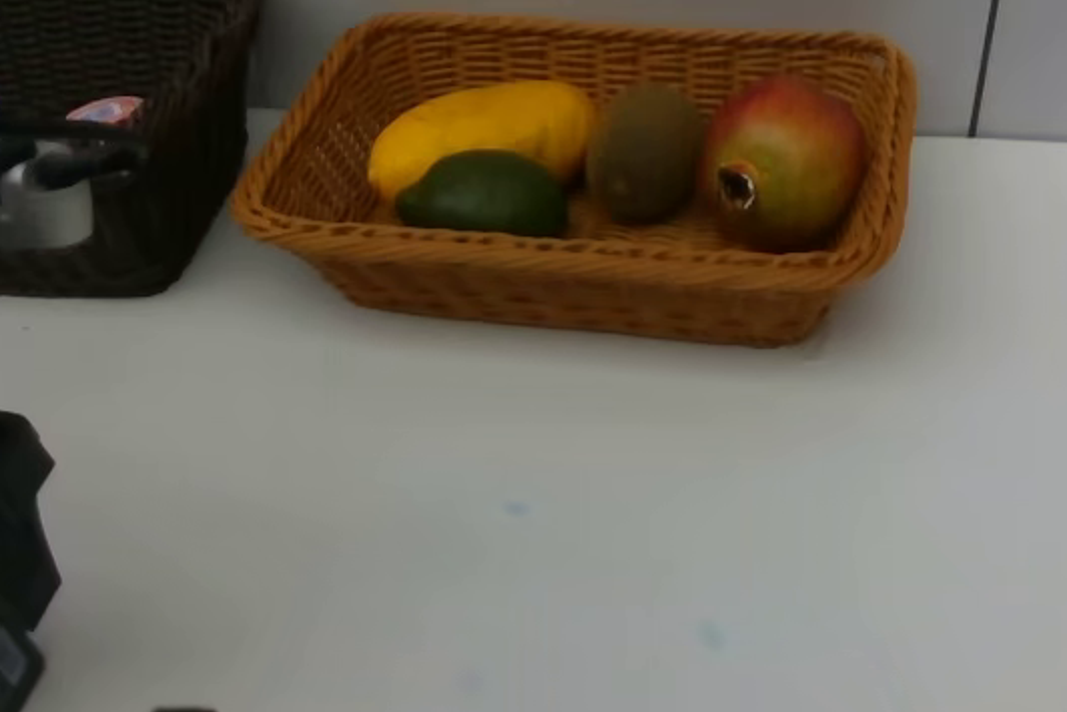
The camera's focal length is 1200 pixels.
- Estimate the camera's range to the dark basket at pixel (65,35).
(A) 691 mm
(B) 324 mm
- (A) 691 mm
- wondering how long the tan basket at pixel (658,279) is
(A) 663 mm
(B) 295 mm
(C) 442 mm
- (B) 295 mm
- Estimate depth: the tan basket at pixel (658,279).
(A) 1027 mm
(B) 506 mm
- (B) 506 mm
